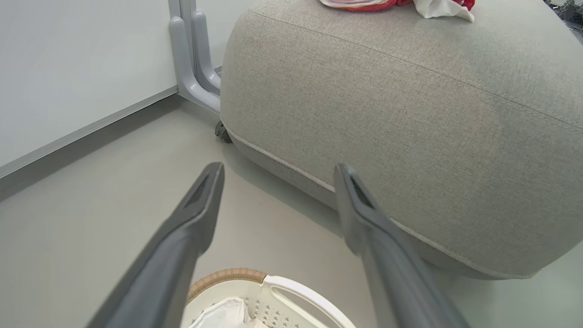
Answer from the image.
Is the distance from the camera to the red-and-white striped fabric jersey near x=437, y=5 smaller than the distance from the camera to the spot at pixel x=491, y=105? True or false? false
Work out whether the large grey fabric-upholstered seat cushion near x=416, y=120 or the spot at pixel x=182, y=132 is the more distant one. the spot at pixel x=182, y=132
Tell me whether the spot at pixel x=206, y=267 is closer to the camera than the spot at pixel x=321, y=84. True or false? false
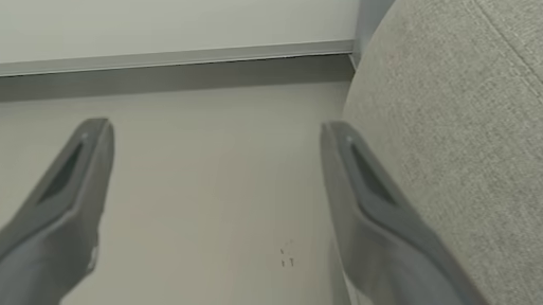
Is the distance from the camera to the spot at pixel x=508, y=264 smaller than the distance from the camera to the spot at pixel x=431, y=262? True or false? false
Work out whether the spot at pixel x=440, y=293 or the spot at pixel x=100, y=36 is the more distant one. the spot at pixel x=100, y=36
Tell me whether the spot at pixel x=109, y=78 is closer to the camera than the spot at pixel x=496, y=204. True or false? false
